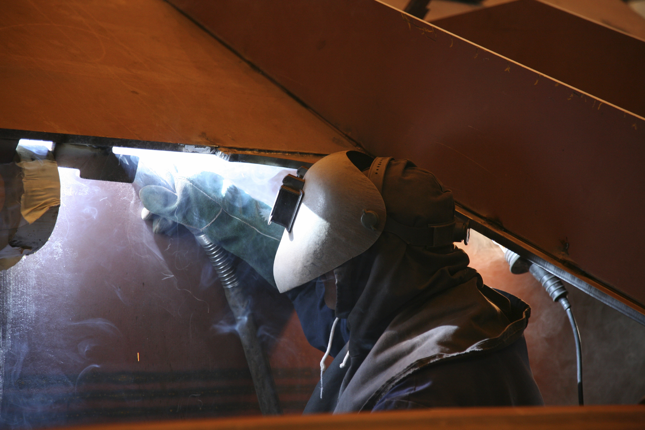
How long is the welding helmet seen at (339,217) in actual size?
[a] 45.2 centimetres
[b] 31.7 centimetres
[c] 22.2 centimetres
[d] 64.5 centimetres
b

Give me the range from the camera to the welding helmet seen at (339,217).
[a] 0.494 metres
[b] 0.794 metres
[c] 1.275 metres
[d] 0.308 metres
b

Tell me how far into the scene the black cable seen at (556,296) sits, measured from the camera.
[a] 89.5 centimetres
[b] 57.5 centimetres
a

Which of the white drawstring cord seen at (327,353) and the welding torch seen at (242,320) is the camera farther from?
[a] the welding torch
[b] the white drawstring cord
a

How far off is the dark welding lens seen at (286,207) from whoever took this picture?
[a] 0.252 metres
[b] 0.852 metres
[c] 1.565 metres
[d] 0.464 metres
b

